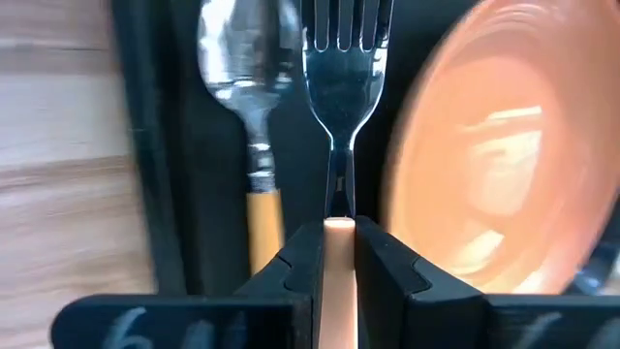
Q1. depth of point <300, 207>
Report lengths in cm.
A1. 17.4

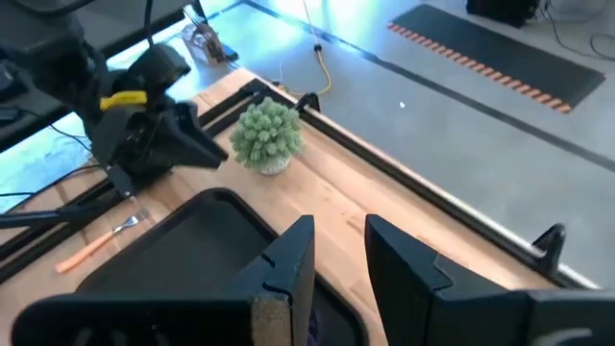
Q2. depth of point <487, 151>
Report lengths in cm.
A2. 170.3

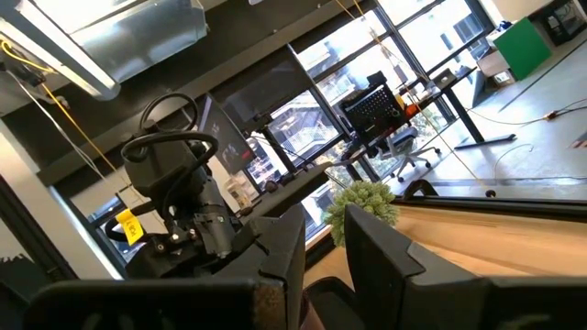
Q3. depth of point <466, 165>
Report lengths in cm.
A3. 289.0

